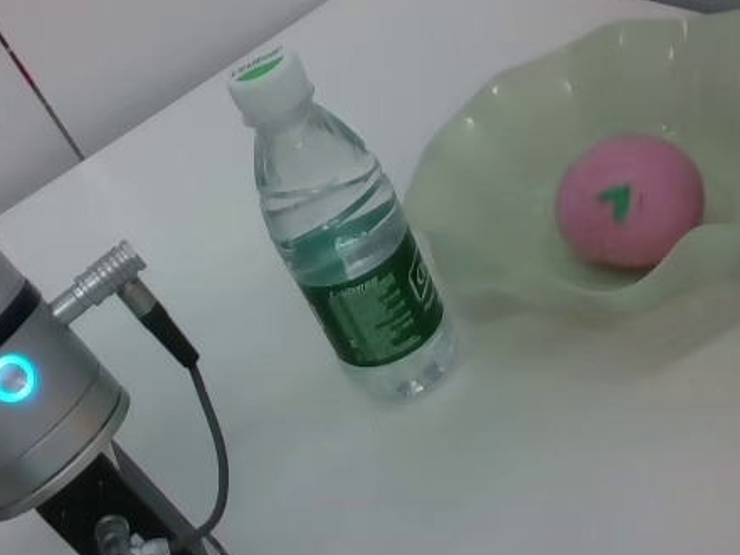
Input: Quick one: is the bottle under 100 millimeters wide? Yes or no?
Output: yes
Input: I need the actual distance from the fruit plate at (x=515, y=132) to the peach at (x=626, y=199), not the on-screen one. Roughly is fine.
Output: 118 millimeters
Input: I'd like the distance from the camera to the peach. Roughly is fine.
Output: 471 millimeters
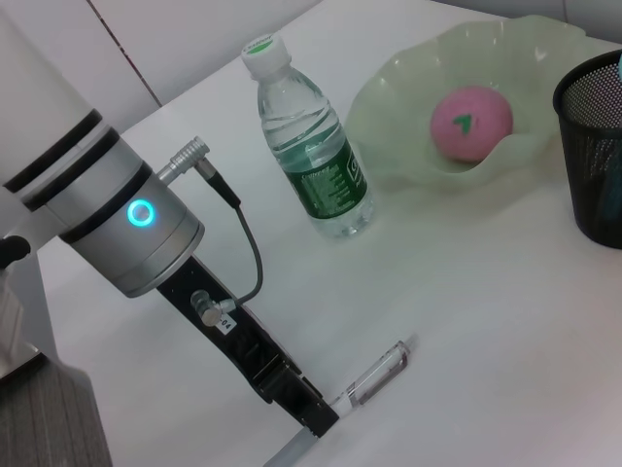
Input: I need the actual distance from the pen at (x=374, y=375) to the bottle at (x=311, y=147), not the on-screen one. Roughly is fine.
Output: 177 millimeters
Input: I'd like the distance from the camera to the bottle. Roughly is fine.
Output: 456 millimeters
